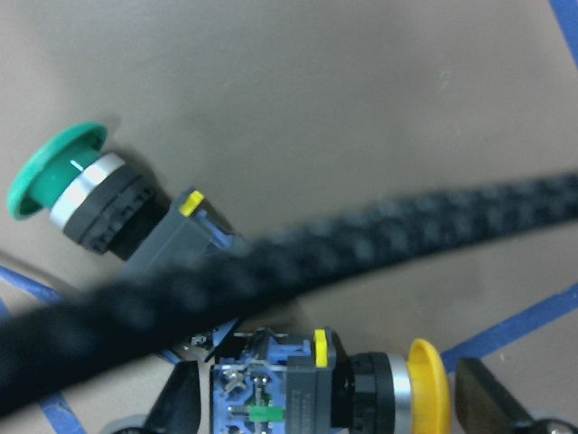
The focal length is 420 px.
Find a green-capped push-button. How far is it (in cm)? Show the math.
Position in the image: (69, 153)
Endpoints: (11, 213), (97, 123)
Size in pixels = √((97 - 11)² + (213 - 123)²) = 124 px
Actual size ≈ 3.7 cm
Depth = focal length · actual size / size in pixels = 420 · 3.7 / 124 = 12.5 cm
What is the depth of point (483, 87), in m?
0.16
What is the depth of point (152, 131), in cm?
15.3
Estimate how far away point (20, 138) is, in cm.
15.1
